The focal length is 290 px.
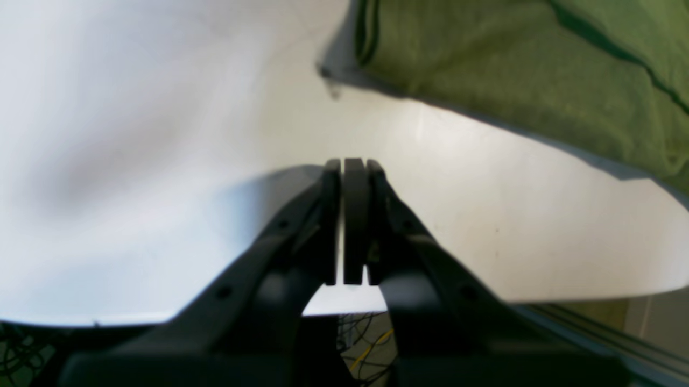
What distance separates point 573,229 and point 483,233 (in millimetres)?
68

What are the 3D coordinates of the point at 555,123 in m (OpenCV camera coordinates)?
(0.112, -0.040, 0.158)

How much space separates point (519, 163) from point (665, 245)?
16.1 centimetres

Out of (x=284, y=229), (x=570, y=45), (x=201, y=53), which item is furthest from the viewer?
(x=570, y=45)

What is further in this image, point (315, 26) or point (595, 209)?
point (595, 209)

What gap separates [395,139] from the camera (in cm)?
13.5

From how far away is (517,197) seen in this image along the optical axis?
161mm

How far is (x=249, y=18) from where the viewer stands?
0.362 feet

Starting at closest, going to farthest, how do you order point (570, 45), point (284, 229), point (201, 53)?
point (284, 229) < point (201, 53) < point (570, 45)

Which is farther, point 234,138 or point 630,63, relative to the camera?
point 630,63

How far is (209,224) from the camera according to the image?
117mm

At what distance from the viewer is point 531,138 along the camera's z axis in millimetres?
160

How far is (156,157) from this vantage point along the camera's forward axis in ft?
0.356

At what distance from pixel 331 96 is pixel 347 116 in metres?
0.011

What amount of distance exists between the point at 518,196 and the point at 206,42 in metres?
0.166

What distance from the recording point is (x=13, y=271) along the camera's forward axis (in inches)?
3.93

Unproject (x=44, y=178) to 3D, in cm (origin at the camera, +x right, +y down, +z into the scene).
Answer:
(-10.6, -0.6, 9.9)

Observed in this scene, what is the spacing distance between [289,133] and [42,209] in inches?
3.55

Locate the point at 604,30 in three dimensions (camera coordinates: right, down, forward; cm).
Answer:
(14.2, -9.2, 16.0)

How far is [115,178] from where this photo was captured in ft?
0.347

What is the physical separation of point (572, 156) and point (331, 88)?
0.486 feet

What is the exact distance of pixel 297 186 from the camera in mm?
125

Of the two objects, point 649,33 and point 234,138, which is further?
point 649,33
